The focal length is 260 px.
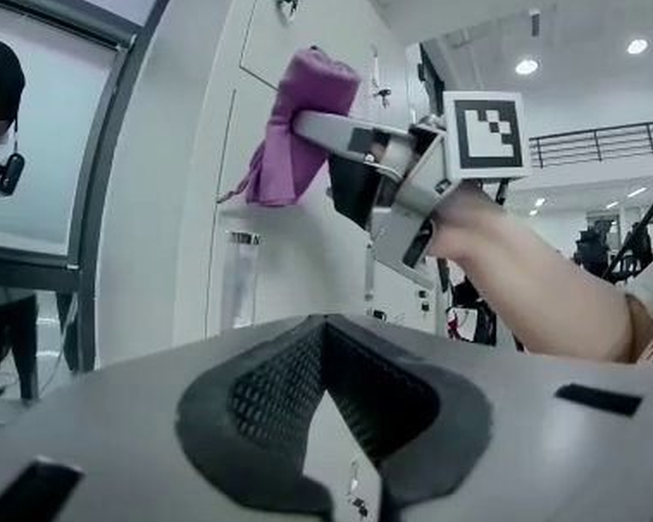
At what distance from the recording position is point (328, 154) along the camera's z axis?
0.22 meters

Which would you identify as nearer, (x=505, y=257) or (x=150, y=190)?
(x=505, y=257)

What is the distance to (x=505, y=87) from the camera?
458.9 cm

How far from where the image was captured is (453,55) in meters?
3.82

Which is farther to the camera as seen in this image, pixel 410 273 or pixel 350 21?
pixel 350 21

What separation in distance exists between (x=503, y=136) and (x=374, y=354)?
0.17 metres

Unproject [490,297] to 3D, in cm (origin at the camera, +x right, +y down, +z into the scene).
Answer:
(14.2, 3.8, 21.4)

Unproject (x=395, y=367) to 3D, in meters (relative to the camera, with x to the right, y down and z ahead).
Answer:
(0.020, 0.032, 0.076)

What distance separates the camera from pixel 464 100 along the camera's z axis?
5.78 inches

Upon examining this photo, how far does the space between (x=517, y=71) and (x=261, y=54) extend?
690.2 centimetres

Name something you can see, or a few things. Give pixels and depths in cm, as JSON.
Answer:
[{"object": "locker", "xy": [273, 42], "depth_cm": 25.1}, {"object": "cloth", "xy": [316, 83], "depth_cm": 17.4}]

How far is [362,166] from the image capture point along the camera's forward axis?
0.21 meters

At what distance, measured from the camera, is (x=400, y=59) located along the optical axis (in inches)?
24.90

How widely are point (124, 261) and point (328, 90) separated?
355 millimetres

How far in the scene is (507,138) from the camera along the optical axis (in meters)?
0.15

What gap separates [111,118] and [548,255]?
3.542ft

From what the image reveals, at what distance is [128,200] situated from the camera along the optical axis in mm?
337

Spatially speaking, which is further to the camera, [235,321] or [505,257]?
[235,321]
